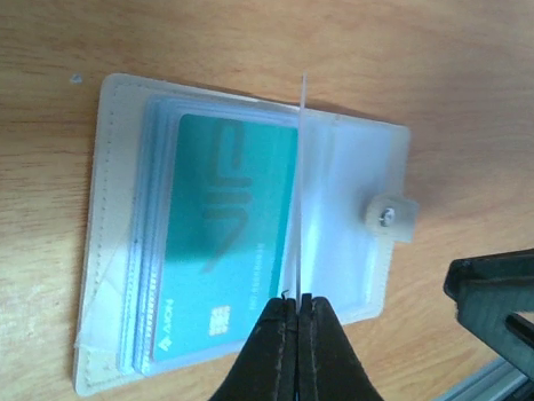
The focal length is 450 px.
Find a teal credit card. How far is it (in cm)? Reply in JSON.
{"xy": [233, 164], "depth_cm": 16.2}
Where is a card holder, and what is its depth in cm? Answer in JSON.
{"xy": [200, 230], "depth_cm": 15.7}
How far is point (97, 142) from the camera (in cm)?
13.9
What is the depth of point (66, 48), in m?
0.130
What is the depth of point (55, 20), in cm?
12.7
